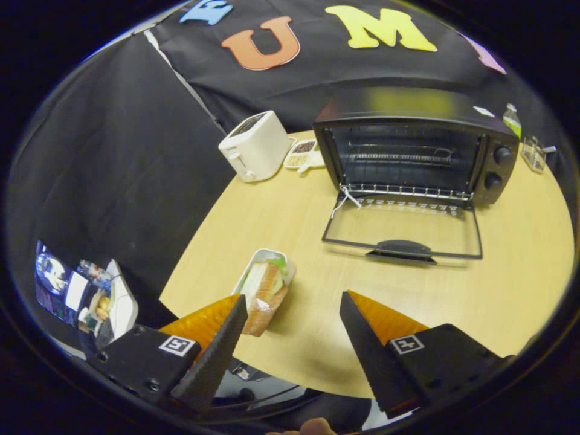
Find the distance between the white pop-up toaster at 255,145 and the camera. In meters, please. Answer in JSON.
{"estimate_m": 0.447}
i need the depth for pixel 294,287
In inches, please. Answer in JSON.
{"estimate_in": 12.1}
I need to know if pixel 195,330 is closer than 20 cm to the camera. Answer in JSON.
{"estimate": true}
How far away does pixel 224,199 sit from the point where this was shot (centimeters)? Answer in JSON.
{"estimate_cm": 57.9}
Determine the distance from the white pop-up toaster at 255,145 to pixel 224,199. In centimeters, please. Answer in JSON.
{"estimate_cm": 22.6}
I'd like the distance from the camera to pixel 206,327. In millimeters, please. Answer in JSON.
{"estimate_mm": 87}
